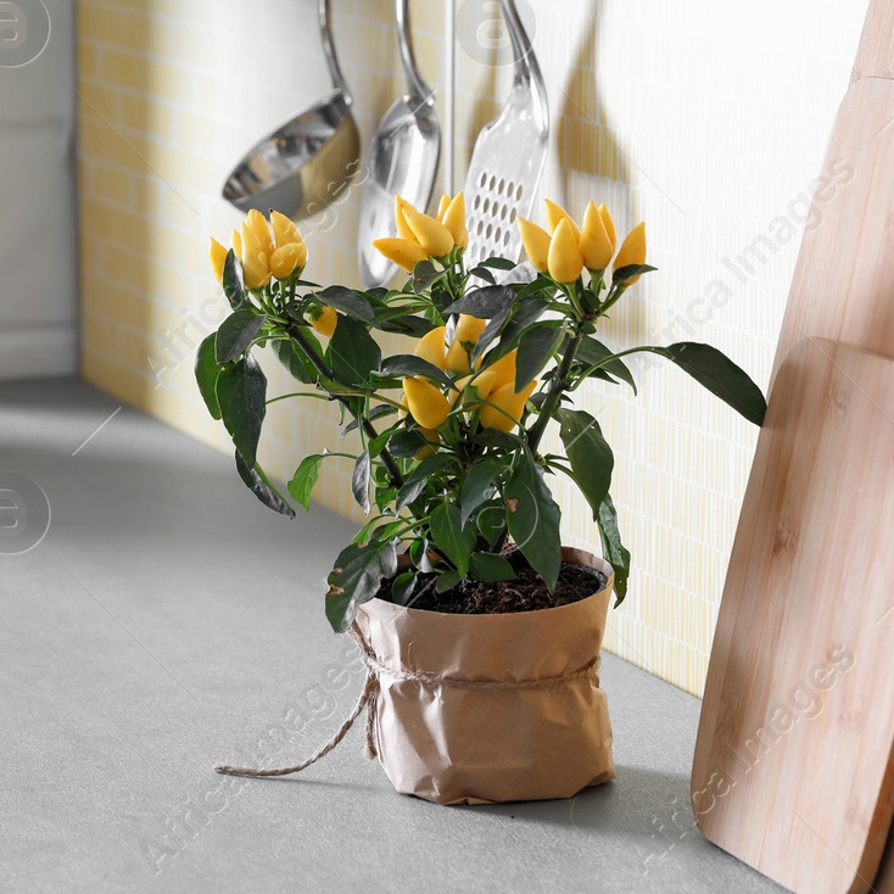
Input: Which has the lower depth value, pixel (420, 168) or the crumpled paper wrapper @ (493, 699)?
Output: crumpled paper wrapper @ (493, 699)
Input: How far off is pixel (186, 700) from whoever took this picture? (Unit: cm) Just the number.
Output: 148.6
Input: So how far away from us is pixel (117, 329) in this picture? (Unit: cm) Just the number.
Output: 202.9
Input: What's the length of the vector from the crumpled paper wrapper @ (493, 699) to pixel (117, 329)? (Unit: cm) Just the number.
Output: 70.8
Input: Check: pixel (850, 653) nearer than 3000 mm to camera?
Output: yes
